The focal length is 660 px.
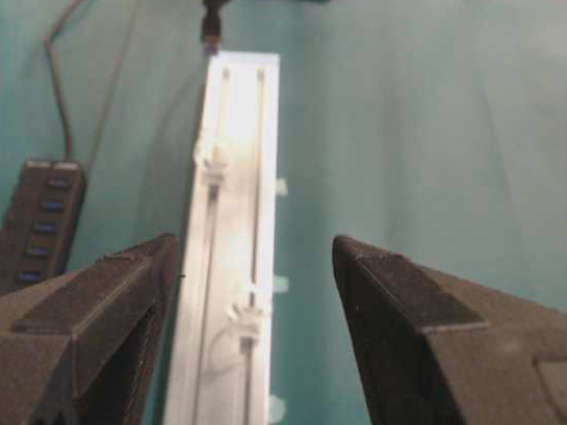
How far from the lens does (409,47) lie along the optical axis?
653 mm

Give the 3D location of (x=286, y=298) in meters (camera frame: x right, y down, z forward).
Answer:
(0.002, 0.060, 0.463)

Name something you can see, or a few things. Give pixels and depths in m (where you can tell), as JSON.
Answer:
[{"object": "rail", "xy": [221, 314], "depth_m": 0.425}, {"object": "plug", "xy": [210, 31]}]

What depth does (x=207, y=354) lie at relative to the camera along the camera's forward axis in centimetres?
40.7

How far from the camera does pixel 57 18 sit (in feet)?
2.12

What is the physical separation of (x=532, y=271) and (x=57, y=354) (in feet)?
1.51

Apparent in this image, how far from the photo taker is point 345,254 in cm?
15.0

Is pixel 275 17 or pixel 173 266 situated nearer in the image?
pixel 173 266

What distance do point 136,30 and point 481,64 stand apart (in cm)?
33.6

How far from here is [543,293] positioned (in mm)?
482

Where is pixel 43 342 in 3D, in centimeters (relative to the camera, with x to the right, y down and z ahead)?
(-3.3, 1.8, 8.9)

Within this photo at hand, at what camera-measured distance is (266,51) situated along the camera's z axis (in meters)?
0.63

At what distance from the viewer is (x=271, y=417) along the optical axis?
40.9cm

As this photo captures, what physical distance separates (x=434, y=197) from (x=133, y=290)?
0.44m

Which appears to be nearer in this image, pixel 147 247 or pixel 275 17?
pixel 147 247

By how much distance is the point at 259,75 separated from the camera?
585mm

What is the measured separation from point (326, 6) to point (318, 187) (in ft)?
0.81
